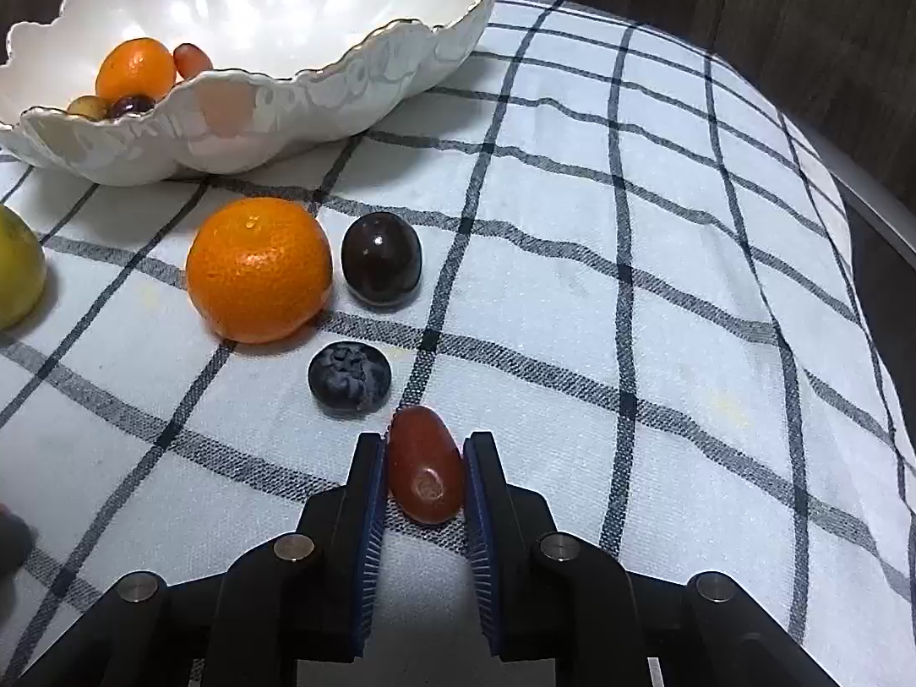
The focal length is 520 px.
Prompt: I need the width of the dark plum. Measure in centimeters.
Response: approx. 2.4 centimeters

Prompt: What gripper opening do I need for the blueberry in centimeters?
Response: approx. 2.2 centimeters

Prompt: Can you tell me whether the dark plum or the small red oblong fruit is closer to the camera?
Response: the small red oblong fruit

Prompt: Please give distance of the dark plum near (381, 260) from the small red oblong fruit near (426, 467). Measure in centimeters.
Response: approx. 6.4 centimeters

